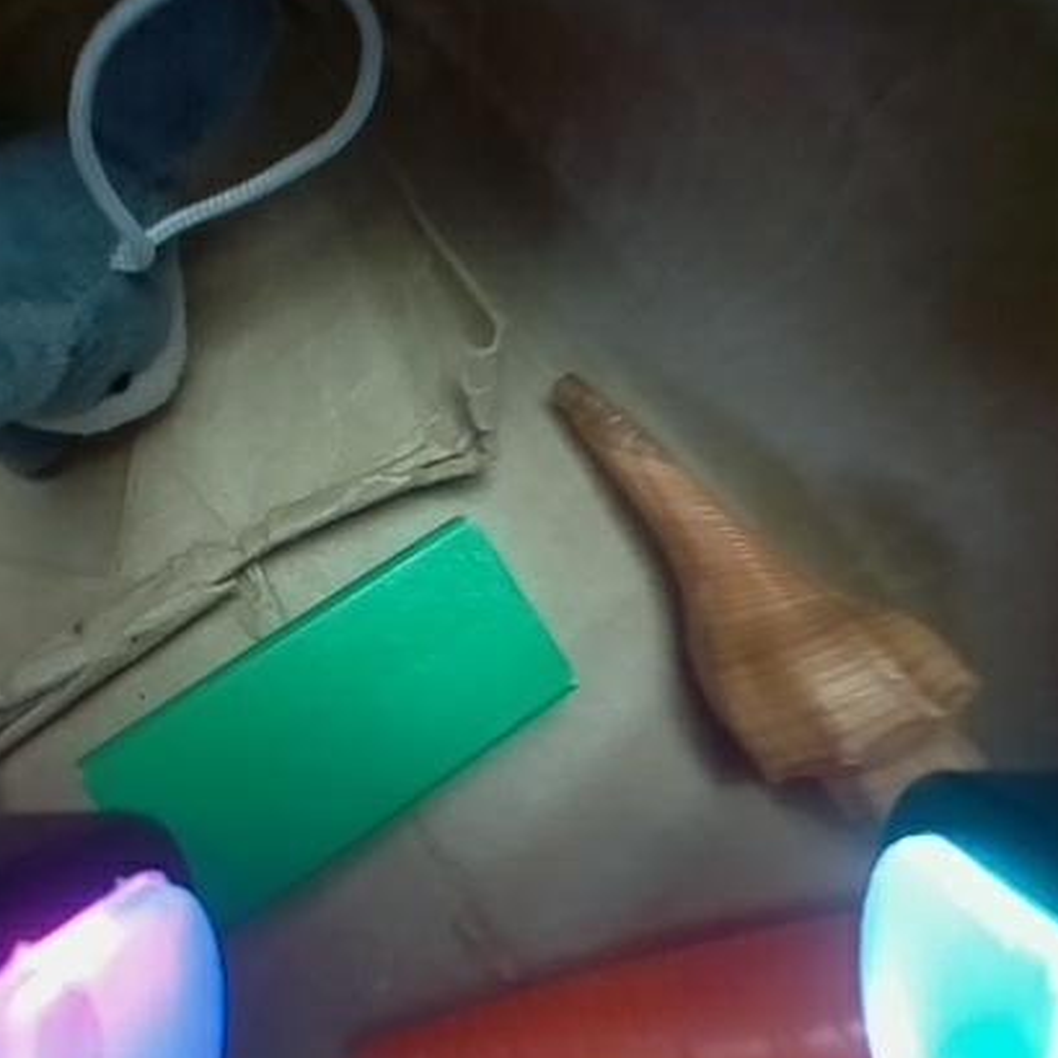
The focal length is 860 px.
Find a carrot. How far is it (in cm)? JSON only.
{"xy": [730, 1030], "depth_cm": 11.1}
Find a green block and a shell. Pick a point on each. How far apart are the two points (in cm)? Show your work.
Green block: pixel (311, 738), depth ~ 11.2 cm
Shell: pixel (834, 686), depth ~ 10.9 cm
Offset in the image plane ~ 6.8 cm
Depth offset = 11.2 - 10.9 = 0.3 cm
Straight-line distance = sqrt(offset in the image plane**2 + depth offset**2) = sqrt(6.8**2 + 0.3**2) = 6.8 cm
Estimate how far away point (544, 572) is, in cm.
13.4
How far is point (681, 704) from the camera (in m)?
0.14
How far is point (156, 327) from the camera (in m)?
0.11
